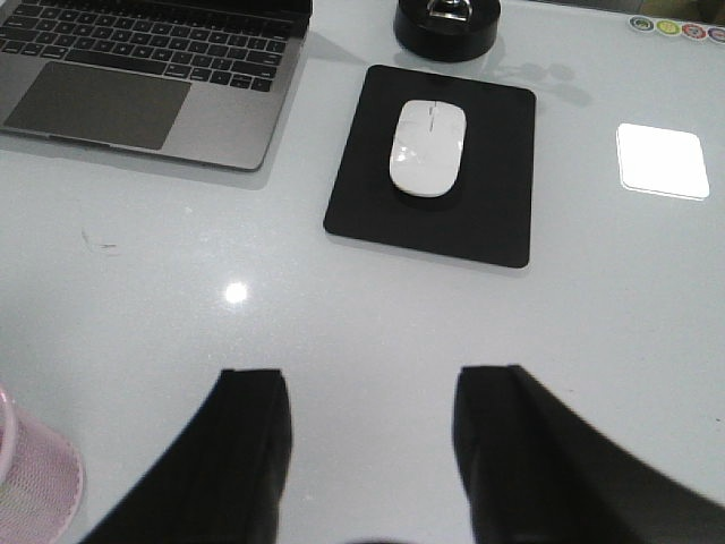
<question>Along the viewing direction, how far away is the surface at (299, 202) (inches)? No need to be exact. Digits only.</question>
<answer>18</answer>
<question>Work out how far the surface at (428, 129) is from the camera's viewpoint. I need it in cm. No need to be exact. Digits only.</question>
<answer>47</answer>
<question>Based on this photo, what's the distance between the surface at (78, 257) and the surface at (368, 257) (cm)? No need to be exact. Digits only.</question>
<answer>21</answer>
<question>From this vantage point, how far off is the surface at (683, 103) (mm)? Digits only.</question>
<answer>540</answer>
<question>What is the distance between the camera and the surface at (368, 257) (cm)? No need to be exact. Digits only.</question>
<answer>43</answer>
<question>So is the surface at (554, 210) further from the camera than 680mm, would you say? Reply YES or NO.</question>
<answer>NO</answer>
